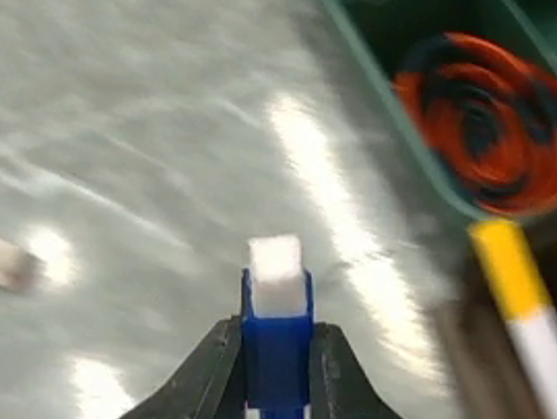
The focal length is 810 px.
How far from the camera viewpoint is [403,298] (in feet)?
1.161

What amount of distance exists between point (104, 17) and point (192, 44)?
2.14 inches

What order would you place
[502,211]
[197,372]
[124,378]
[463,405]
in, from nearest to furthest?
1. [197,372]
2. [502,211]
3. [463,405]
4. [124,378]

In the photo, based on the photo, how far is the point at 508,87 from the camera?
0.321 m

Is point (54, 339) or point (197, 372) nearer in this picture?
point (197, 372)

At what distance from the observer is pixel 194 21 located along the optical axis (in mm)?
425

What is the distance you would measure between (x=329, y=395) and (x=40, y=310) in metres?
0.307

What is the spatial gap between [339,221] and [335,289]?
1.26 inches

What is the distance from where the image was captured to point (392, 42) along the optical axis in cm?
35.3

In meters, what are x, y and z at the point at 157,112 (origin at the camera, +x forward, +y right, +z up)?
(0.411, -0.060, 0.048)

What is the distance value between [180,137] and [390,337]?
14.4 cm

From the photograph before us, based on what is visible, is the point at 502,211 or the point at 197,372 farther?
the point at 502,211

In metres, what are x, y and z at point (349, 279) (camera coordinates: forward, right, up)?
(0.362, 0.032, -0.031)

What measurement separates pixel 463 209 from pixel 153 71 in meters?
0.206

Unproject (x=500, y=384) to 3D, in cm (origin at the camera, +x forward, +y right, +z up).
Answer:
(28.6, 8.0, -6.3)

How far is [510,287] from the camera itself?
245 mm

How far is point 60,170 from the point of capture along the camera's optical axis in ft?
1.348

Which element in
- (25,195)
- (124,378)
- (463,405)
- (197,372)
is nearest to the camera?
(197,372)

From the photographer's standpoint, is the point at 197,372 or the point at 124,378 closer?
the point at 197,372

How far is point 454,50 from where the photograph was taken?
0.323 meters

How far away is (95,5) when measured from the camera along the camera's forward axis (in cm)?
44.2

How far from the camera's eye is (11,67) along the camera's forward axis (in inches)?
17.28

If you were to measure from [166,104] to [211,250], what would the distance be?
0.083 m
